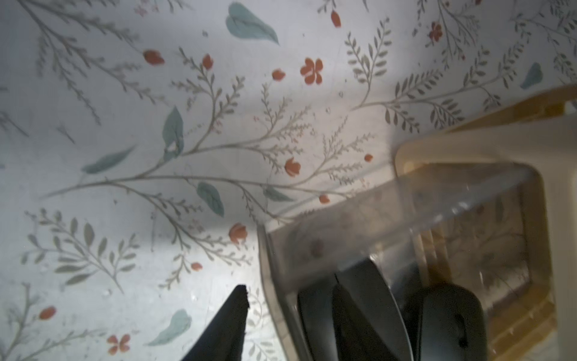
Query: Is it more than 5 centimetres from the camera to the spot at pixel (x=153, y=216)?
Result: Yep.
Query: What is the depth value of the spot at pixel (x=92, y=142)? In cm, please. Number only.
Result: 10.5
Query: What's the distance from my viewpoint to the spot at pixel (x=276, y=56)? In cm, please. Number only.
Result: 12.6
